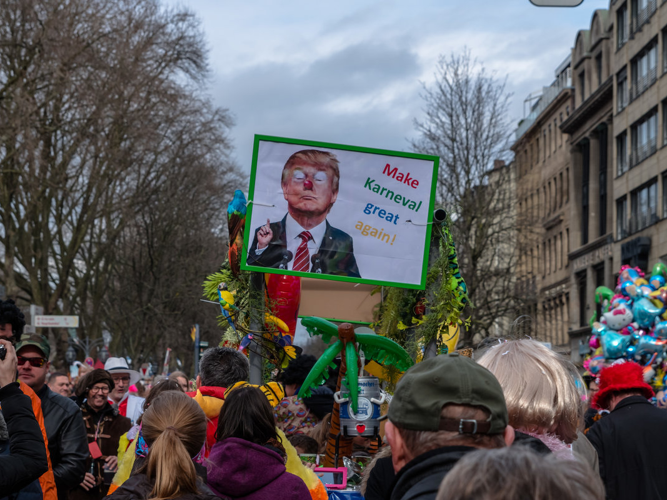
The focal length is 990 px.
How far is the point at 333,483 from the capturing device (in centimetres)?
531

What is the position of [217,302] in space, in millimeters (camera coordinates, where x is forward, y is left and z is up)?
(6665, 784, -352)

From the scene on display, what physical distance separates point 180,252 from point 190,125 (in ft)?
17.2

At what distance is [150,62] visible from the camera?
92.1 feet

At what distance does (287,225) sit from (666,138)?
3593cm

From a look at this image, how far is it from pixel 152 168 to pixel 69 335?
7290 millimetres

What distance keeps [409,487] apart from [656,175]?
132 ft

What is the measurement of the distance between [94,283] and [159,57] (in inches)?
346

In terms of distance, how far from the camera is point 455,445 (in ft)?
8.04

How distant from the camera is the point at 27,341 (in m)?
5.24

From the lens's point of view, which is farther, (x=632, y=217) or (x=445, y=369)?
(x=632, y=217)

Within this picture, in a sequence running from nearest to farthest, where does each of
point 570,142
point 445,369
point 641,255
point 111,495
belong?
1. point 445,369
2. point 111,495
3. point 641,255
4. point 570,142

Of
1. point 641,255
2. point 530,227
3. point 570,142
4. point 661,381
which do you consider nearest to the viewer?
point 661,381

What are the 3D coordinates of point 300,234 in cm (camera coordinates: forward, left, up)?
(611, 20, 10)

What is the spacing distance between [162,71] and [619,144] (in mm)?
25327

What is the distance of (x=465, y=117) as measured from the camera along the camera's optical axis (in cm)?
2973

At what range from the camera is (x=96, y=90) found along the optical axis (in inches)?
993

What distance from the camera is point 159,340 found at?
36256mm

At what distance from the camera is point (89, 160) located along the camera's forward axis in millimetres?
26737

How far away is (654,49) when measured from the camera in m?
40.9

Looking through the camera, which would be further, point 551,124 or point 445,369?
point 551,124

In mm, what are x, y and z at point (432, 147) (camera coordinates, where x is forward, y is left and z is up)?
(29920, -2980, 3085)
